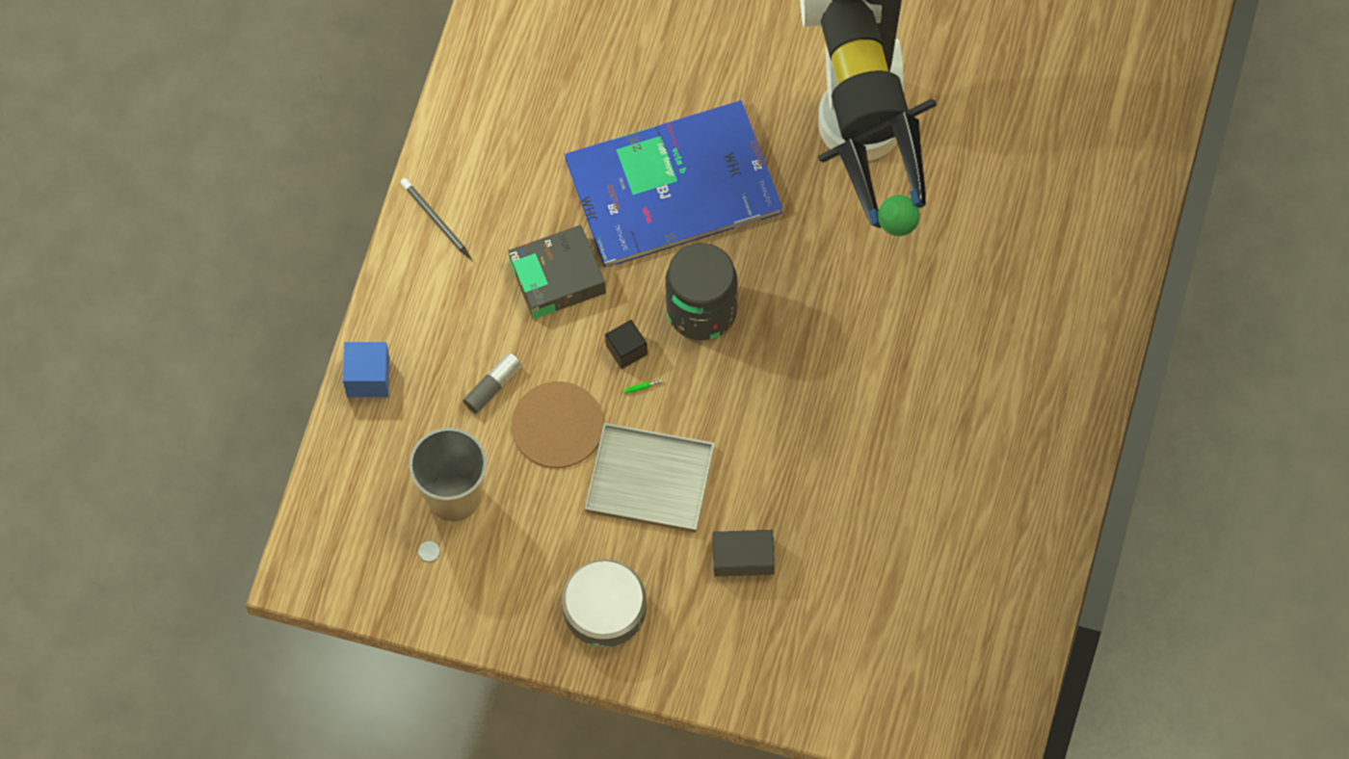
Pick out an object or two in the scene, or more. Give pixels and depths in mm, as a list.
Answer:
- coaster (557,424): 3865 mm
- can (604,603): 3755 mm

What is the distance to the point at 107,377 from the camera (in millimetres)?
4560

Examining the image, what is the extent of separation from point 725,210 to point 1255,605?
913 millimetres

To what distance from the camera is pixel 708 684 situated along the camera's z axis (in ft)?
12.325

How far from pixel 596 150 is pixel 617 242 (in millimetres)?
110

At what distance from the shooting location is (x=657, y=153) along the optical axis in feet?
13.041

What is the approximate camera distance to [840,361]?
3893 millimetres

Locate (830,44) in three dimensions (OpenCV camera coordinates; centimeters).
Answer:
(15.1, -32.5, 361.7)

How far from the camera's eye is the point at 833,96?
359.8 cm

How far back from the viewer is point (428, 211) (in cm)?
395.8

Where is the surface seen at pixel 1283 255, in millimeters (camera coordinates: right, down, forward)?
(752, -153, 4605)

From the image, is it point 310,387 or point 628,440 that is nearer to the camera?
point 628,440

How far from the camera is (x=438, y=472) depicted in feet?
12.575

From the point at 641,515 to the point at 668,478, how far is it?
5.0 cm

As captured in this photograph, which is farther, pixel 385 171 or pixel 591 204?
pixel 385 171

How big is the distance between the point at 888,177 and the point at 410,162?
20.11 inches

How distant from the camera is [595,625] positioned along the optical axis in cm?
374.5
